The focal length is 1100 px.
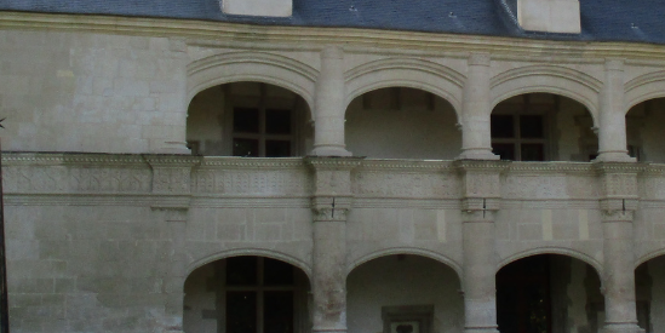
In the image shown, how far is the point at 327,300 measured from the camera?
722 inches

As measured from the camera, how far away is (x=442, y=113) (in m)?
20.9

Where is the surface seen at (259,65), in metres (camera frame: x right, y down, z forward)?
(-1.23, -1.72, 18.73)

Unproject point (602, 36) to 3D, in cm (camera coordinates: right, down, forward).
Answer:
(503, -241, 2007)

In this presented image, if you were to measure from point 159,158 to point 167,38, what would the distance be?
207cm

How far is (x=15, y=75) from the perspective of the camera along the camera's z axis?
58.8 ft

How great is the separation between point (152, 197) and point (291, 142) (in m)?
3.41

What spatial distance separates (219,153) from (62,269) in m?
3.65

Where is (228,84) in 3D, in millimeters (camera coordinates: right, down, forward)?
(-1861, -1487, 19833)

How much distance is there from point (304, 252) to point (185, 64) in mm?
3706

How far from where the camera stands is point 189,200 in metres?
18.0

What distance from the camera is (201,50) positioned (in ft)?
60.8

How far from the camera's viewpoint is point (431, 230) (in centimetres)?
1897

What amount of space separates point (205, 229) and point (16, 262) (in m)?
2.93

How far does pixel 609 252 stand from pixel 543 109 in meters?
3.56

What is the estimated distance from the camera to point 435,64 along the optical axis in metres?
19.4

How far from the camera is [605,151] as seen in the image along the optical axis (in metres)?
19.7

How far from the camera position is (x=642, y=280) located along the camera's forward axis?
21.5m
